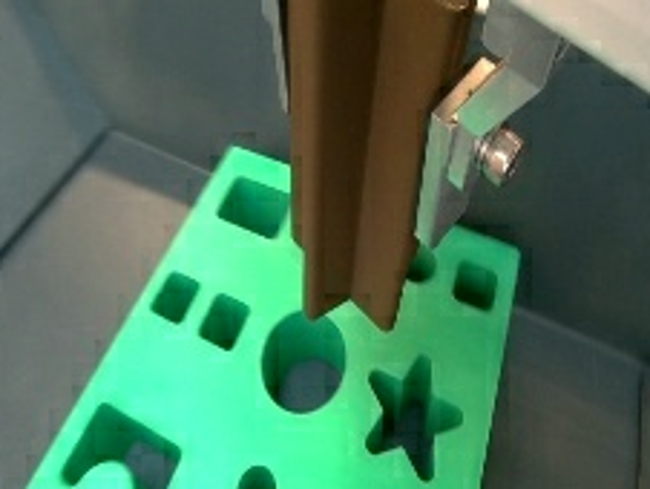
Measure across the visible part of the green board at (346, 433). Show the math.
True size ≈ 23.1 cm
Edge pixels: (111, 349), (479, 481)
Size in the image = sqrt((479 - 111)^2 + (481 - 349)^2) = 391 px
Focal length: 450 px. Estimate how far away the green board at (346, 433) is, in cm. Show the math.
Depth = focal length * true size / size in the image = 450 * 23.1 / 391 = 26.6 cm
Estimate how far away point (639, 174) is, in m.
0.261
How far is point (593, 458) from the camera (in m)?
0.292
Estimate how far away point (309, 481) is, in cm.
24.4
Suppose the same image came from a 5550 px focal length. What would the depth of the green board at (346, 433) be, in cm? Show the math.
Depth = focal length * true size / size in the image = 5550 * 23.1 / 391 = 327.9 cm
